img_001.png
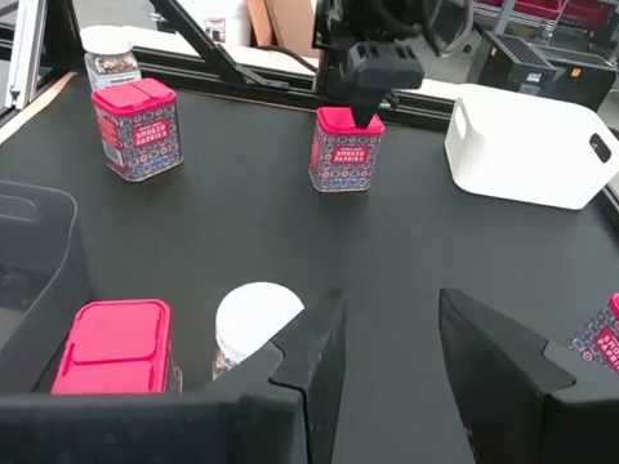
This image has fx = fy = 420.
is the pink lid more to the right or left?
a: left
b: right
a

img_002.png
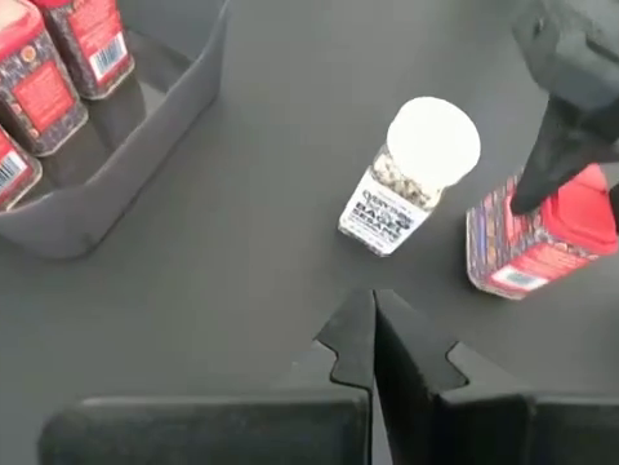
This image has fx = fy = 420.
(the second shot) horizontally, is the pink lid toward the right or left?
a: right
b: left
a

